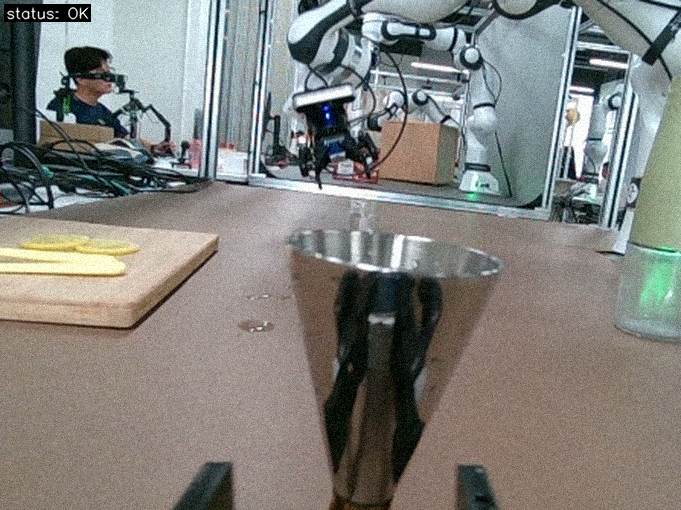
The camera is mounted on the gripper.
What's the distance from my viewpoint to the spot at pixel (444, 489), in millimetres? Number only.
245
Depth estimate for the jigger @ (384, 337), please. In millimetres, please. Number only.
116
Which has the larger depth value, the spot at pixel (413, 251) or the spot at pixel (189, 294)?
spot at pixel (189, 294)
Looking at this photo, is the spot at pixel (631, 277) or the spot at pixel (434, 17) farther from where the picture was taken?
spot at pixel (434, 17)
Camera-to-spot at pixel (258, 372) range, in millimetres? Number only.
358
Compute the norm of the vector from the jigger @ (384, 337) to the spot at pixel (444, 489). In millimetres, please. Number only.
157
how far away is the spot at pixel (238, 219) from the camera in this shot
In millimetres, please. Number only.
1033
